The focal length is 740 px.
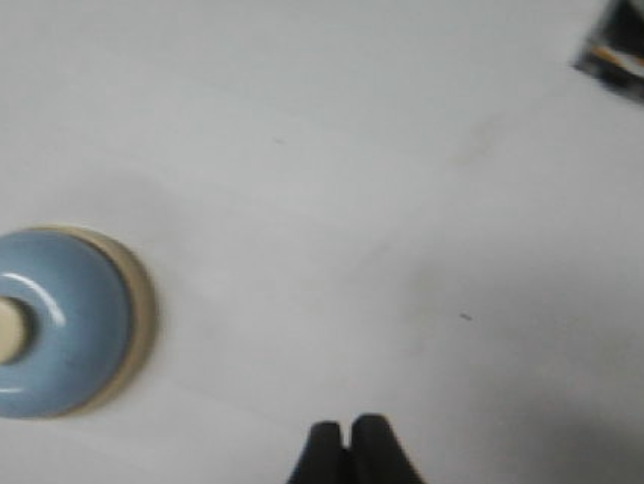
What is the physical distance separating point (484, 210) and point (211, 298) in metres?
0.094

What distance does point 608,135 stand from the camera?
9.38 inches

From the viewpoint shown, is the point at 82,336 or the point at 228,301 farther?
the point at 228,301

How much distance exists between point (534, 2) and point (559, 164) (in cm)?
5.3

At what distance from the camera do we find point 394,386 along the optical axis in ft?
0.790

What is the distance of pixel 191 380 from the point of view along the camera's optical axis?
24.8cm

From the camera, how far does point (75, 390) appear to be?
225 mm

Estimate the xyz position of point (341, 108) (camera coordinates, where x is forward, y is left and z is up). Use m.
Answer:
(0.248, -0.007, 0.044)

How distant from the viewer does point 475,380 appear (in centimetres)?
23.8

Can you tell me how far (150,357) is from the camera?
0.819 feet

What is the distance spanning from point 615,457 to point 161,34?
202 millimetres

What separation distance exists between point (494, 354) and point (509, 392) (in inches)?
0.51

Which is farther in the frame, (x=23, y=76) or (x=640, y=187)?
(x=23, y=76)

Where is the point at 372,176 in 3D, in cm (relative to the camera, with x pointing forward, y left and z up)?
(24.5, -1.6, 2.1)

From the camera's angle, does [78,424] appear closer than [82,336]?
No

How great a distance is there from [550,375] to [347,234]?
3.13 inches

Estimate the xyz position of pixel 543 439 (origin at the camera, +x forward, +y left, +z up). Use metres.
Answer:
(0.235, -0.071, -0.063)

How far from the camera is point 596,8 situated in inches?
9.46

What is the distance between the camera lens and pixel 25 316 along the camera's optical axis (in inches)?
8.44

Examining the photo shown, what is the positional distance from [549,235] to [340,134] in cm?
7.5

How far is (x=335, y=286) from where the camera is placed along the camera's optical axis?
0.802 ft
